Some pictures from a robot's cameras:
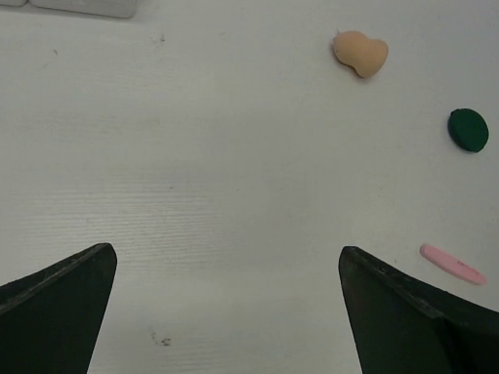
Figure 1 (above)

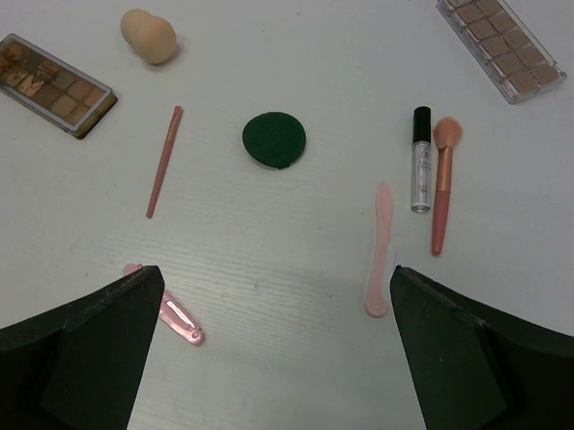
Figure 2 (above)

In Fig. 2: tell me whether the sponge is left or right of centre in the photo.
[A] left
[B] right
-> A
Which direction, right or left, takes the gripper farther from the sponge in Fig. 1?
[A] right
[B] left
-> B
